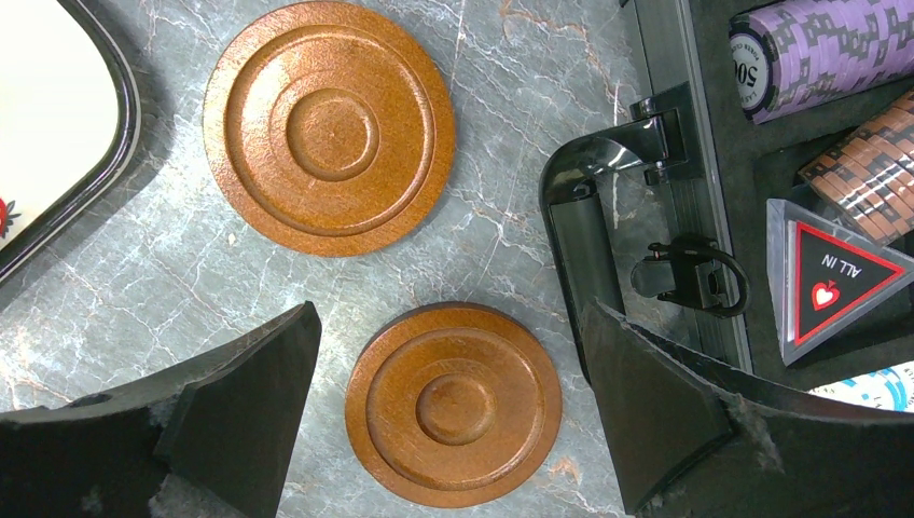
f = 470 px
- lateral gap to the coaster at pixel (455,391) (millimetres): 2 right
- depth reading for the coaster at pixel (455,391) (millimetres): 236
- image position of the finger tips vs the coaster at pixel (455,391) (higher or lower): higher
